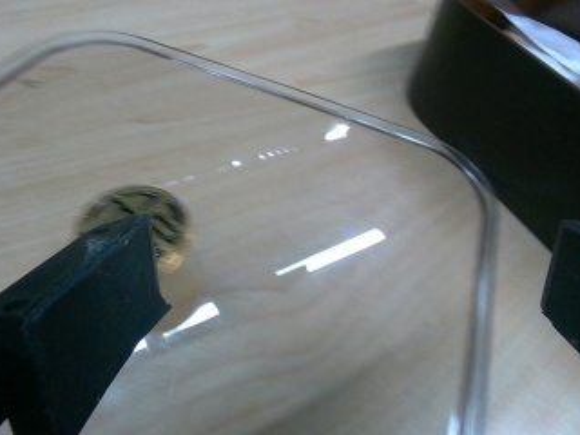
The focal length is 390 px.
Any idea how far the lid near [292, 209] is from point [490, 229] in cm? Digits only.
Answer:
9.3
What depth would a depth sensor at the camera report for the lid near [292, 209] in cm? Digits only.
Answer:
17.4
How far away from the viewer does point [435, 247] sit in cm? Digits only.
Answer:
16.9
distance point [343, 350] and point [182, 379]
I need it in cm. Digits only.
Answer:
5.5
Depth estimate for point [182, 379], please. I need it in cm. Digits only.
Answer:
13.0
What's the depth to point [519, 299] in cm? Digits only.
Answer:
15.8
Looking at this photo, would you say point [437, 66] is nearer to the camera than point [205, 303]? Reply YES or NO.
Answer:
NO.
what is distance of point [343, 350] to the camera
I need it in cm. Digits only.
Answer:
14.0
